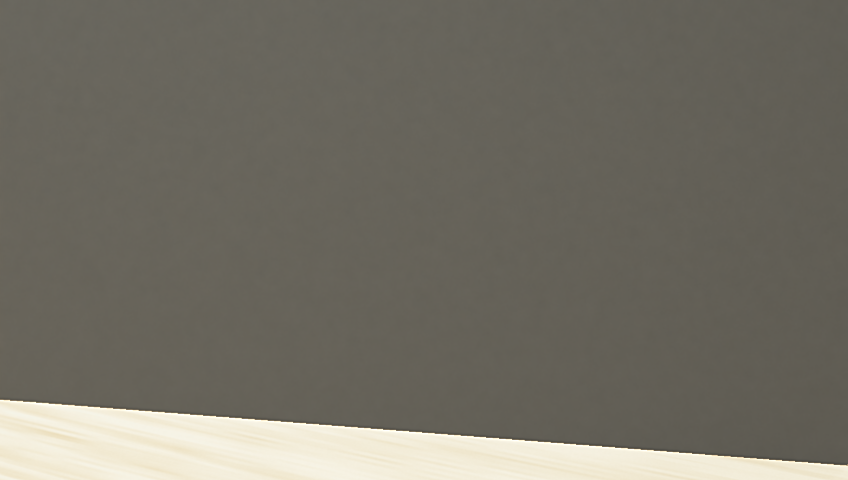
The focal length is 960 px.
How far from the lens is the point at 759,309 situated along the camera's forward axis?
0.341 m

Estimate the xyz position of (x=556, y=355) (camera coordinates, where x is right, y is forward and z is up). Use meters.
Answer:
(0.050, 0.366, -0.044)

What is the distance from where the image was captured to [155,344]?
402 mm

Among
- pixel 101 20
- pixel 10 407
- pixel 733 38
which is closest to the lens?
pixel 733 38

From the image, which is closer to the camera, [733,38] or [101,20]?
[733,38]

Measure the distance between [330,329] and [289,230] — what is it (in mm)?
44

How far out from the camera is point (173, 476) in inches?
14.78

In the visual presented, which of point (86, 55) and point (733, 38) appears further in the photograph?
point (86, 55)

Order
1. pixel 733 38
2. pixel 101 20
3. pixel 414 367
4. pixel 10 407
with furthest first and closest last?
1. pixel 10 407
2. pixel 414 367
3. pixel 101 20
4. pixel 733 38

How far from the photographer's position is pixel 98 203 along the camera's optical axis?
379mm

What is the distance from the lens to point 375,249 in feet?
1.189

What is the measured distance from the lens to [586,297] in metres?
0.353

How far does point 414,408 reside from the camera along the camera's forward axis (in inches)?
15.32

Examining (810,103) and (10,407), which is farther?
(10,407)

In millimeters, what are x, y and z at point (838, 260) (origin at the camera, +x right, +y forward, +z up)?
(142, 328, -7)

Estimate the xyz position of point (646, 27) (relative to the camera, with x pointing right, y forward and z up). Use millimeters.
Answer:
(72, 309, 68)

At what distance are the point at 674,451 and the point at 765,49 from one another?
0.158 meters

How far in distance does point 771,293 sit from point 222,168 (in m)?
0.205

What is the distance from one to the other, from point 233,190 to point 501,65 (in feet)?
0.373

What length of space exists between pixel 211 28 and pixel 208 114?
32 millimetres

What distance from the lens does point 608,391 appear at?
0.368 m

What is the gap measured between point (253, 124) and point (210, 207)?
4.0cm

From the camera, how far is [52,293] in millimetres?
402
